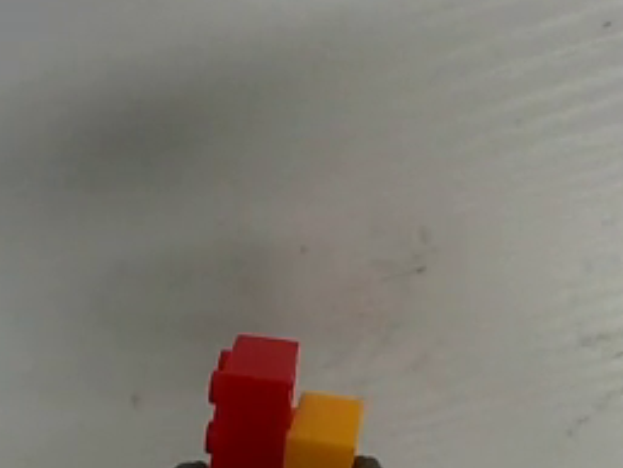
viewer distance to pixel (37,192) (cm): 17.7
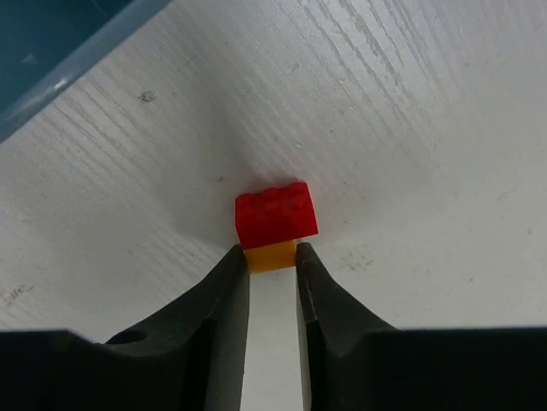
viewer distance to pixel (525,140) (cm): 14.1
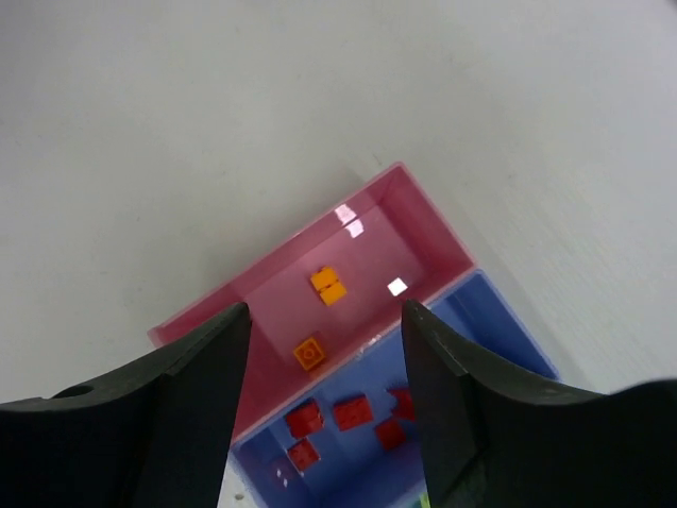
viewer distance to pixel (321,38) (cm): 32.7
